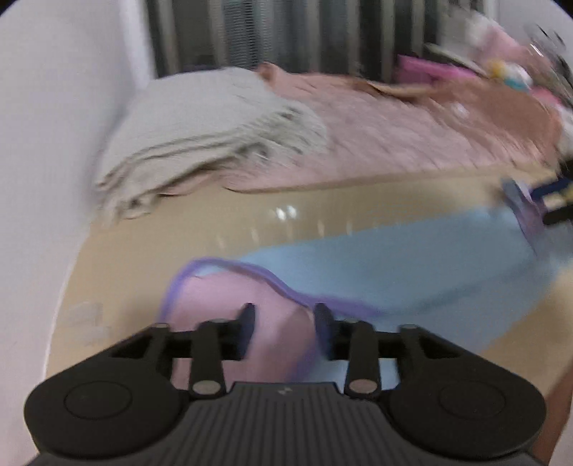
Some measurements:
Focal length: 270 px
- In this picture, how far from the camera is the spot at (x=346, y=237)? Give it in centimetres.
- Approximately 24.7 cm.
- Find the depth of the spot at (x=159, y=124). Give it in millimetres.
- It's 311 mm away.
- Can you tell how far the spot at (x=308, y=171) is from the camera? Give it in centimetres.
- Maybe 33.0 cm.
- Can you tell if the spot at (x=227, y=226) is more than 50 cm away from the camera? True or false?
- false
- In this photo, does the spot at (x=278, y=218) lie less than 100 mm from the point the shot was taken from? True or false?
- false
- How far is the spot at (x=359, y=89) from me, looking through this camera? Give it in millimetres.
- About 688 mm from the camera.
